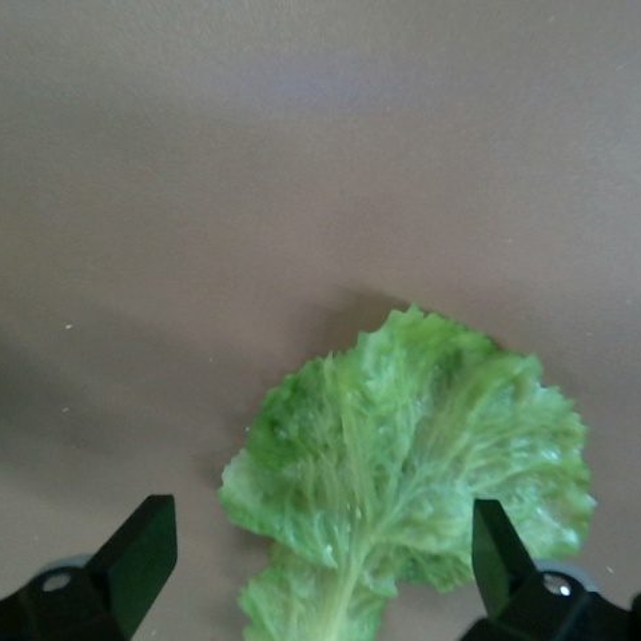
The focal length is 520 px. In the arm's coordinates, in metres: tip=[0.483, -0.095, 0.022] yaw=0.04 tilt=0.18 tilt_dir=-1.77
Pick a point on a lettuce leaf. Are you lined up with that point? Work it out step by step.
Lettuce leaf: pixel (363, 466)
Going straight down, the gripper lands at: (332, 480)
Offset right in the image ≈ 0.010 m
Offset up in the image ≈ 0.007 m
Image right, in the arm's axes = (cos(yaw), sin(yaw)) = (cos(0.04), sin(0.04)) = (0.999, 0.040)
Image up, in the arm's axes = (-sin(yaw), cos(yaw)) = (-0.040, 0.999)
Move = offset right * image right + offset up * image up = 0.010 * (0.999, 0.040) + 0.007 * (-0.040, 0.999) = (0.010, 0.007) m
Goal = tip + move = (0.483, -0.095) + (0.010, 0.007) = (0.493, -0.088) m
Length of the move = sqrt(0.010^2 + 0.007^2) = 0.012 m
Lined up (within 0.02 m)? 0.012 < 0.02, so yes
